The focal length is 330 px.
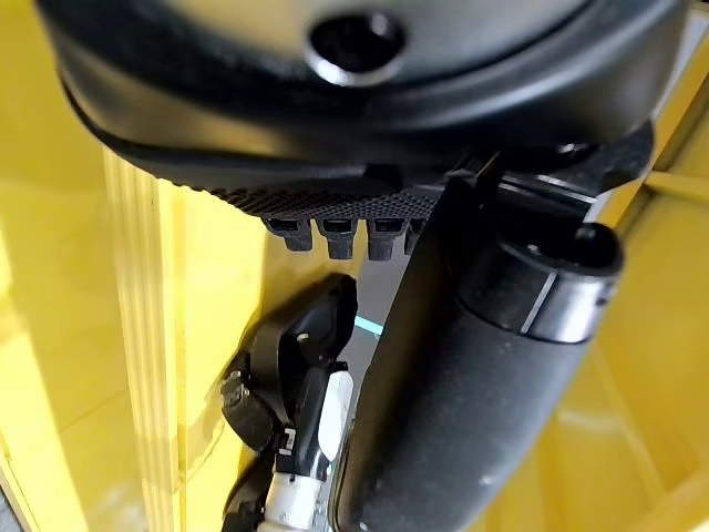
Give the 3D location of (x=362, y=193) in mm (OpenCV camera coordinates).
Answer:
(-1, -20, 72)

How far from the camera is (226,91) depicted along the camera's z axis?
0.148 feet

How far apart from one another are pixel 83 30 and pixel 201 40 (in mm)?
15

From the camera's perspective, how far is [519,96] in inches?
1.68

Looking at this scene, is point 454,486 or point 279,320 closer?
point 454,486

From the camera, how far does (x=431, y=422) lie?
68mm

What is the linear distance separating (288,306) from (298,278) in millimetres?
35

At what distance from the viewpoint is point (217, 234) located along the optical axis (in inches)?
10.71

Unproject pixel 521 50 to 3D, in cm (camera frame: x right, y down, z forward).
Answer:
(1.8, -2.8, 3.9)

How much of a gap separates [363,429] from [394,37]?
7.8 centimetres

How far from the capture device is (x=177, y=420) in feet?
1.103

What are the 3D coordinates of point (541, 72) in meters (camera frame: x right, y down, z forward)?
(0.021, -0.026, 0.040)

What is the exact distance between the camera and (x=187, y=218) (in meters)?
0.243

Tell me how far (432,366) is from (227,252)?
0.871 ft

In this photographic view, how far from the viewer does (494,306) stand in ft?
0.180

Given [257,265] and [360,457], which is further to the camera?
[257,265]

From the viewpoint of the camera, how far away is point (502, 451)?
0.068m

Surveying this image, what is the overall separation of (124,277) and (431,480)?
0.283 m

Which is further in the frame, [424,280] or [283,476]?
[283,476]

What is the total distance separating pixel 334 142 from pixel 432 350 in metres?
0.040

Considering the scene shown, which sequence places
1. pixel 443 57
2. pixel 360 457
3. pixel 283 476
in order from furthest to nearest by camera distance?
1. pixel 283 476
2. pixel 360 457
3. pixel 443 57

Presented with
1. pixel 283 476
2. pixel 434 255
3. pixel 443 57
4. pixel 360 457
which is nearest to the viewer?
pixel 443 57

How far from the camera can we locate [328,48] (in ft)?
0.136
